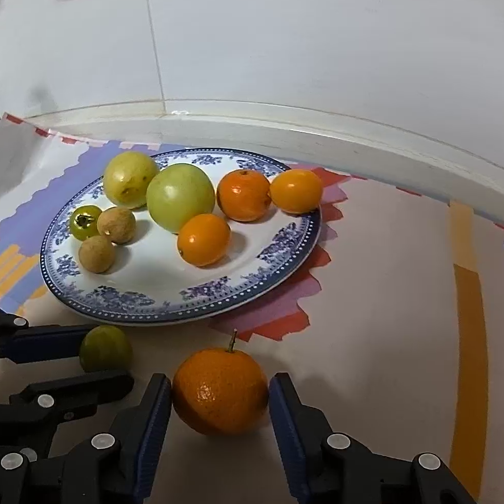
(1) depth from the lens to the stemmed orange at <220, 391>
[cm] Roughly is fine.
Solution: 11 cm
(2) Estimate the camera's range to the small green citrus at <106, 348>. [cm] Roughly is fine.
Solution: 15 cm
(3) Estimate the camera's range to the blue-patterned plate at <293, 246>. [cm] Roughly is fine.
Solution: 19 cm
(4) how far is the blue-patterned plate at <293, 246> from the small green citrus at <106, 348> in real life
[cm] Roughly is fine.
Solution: 13 cm
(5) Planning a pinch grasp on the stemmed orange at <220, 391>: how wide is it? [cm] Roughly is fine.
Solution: 4 cm
